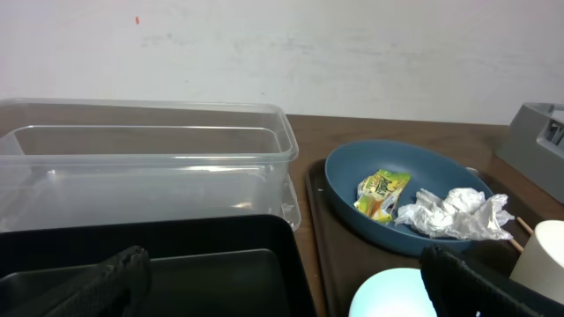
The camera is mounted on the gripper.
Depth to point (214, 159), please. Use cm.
It's roughly 26.8 cm from the lens.
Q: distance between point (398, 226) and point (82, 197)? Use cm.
Estimated: 34.6 cm.
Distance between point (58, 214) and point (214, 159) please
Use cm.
About 17.4 cm.
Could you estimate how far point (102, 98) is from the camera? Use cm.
55.4 cm or so.
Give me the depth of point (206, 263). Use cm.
28.1 cm from the camera.
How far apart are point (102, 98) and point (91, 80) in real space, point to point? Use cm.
Estimated: 3.6 cm.
